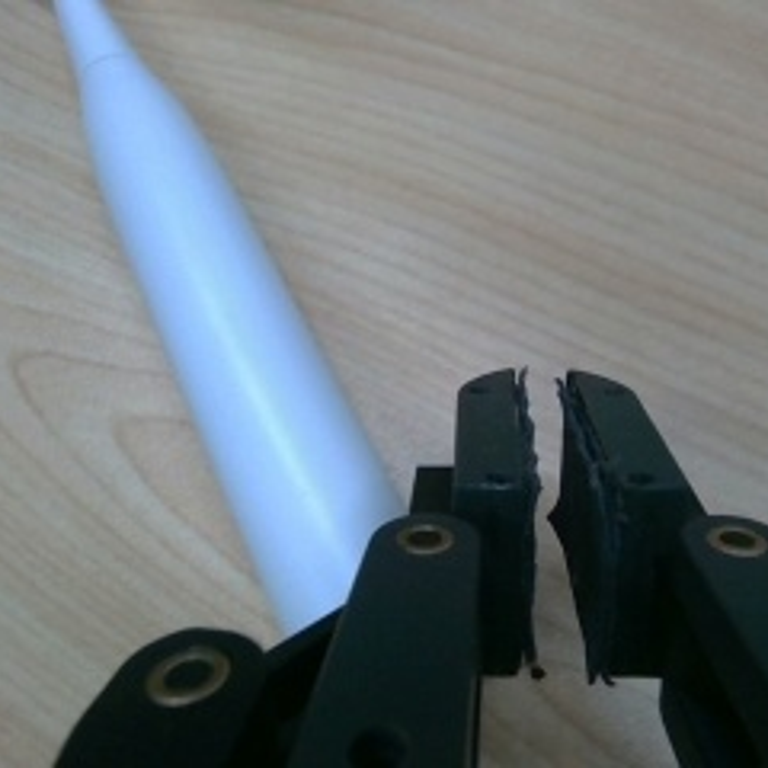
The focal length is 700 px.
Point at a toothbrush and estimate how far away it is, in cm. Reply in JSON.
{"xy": [312, 497], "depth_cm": 9.4}
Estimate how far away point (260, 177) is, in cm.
16.0
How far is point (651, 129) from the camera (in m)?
0.166
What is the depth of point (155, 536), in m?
0.125
